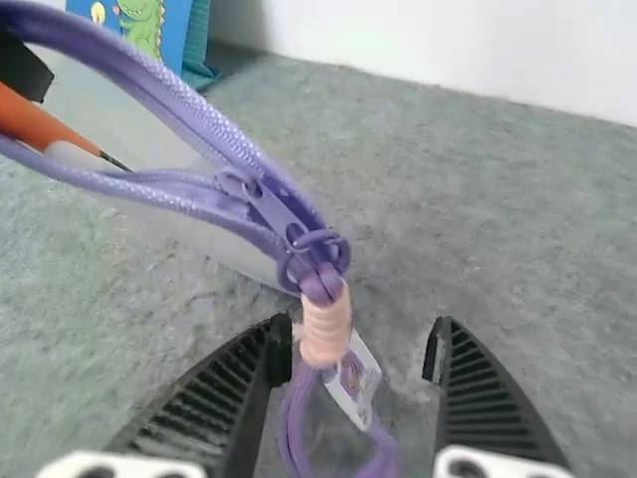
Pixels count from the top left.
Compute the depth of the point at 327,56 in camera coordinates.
52.5 cm
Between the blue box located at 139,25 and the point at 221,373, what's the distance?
50.2 cm
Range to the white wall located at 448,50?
44.8 cm
